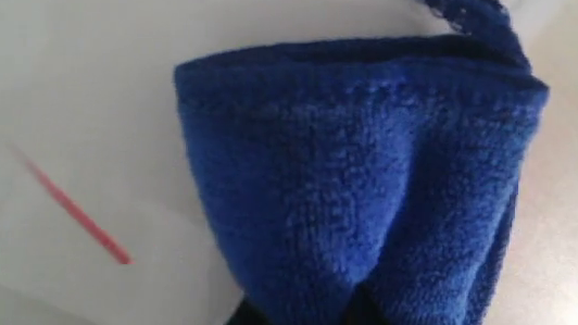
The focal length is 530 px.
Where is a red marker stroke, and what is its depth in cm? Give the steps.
Pixel: (76, 213)
Opposite edges: (12, 150), (128, 262)
Apparent span = √((128 - 12)² + (262 - 150)²) = 161 px
True span ≈ 3.7 cm
Distance = focal length × true span / apparent span = 530 × 3.7 / 161 = 12.2 cm
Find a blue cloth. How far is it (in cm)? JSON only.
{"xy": [364, 185], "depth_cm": 8.8}
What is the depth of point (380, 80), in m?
0.086
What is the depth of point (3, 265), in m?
0.125
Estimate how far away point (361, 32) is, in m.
0.120
